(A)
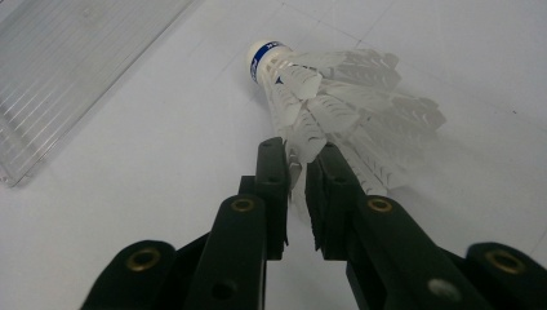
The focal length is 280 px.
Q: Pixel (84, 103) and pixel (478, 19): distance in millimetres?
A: Looks like 254 mm.
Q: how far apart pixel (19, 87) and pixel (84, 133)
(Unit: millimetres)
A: Close to 83 mm.
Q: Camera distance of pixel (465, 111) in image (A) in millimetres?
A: 140 mm or so.
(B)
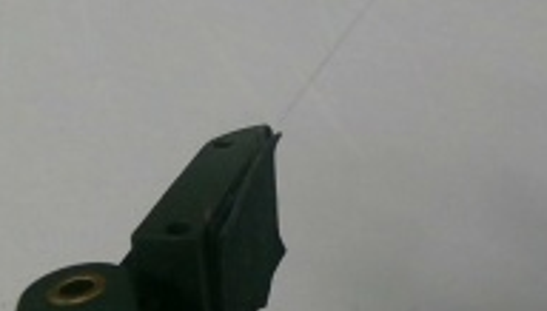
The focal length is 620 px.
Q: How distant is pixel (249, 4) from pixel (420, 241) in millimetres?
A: They're about 122 mm apart.
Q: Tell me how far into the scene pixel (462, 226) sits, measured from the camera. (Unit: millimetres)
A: About 151 mm from the camera.
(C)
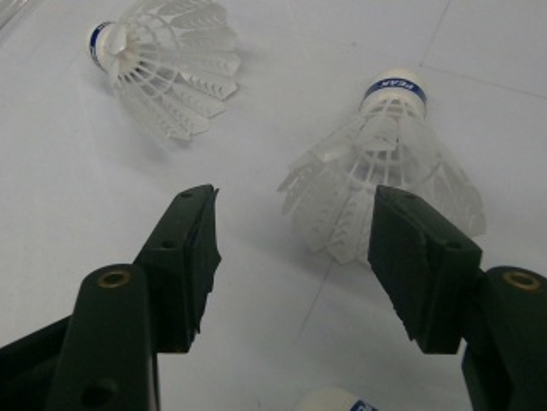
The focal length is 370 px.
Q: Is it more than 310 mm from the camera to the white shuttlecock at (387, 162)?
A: No.
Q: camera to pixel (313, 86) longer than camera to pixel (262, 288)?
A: Yes.
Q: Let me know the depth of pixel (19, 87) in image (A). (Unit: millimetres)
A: Its depth is about 217 mm.
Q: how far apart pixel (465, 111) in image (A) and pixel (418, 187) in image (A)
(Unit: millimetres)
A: My estimate is 47 mm.
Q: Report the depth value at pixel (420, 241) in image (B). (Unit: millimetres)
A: 153 mm or so.
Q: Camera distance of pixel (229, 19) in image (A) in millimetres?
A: Looks like 194 mm.
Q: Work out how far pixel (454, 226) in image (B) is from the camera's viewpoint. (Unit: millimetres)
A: It's roughly 152 mm from the lens.
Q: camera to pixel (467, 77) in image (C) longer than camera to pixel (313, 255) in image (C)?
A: Yes.
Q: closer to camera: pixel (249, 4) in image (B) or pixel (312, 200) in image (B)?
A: Pixel (312, 200) in image (B), it seems.
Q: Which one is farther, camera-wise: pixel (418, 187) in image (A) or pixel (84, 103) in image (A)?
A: Probably pixel (84, 103) in image (A).
